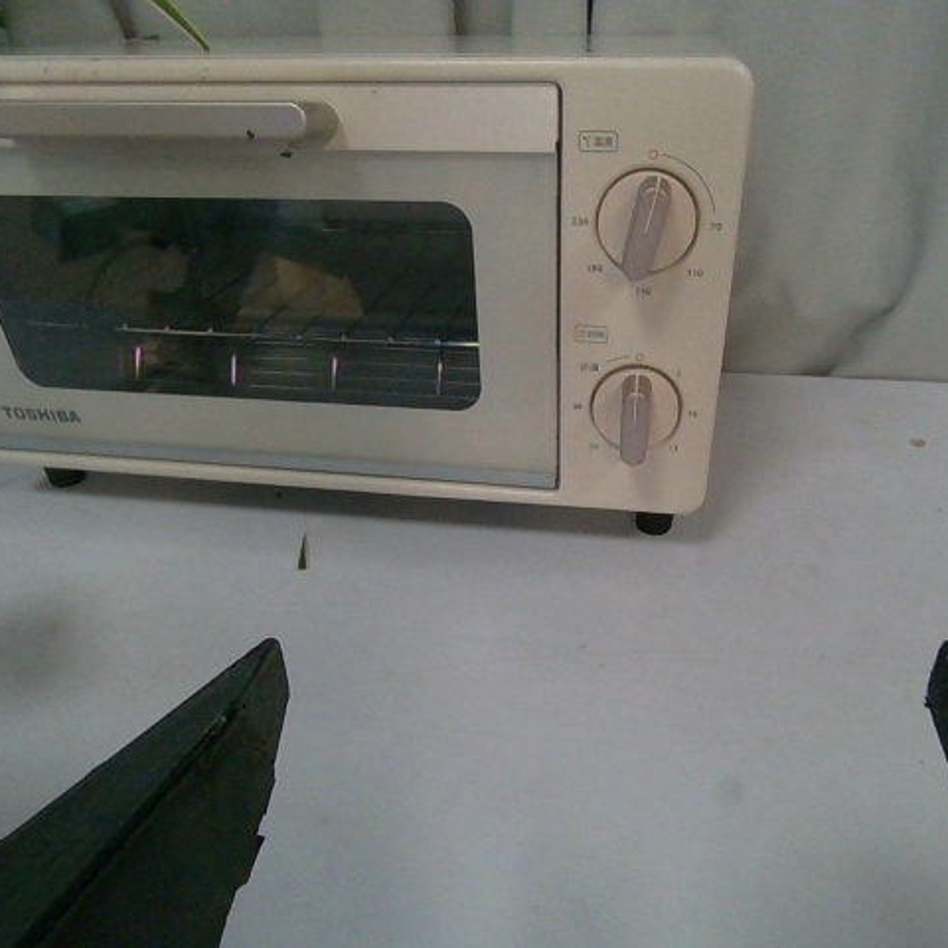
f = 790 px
Along the gripper's forward direction, how far do the fingertips have left to the oven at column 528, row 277 in mm?
Answer: 222
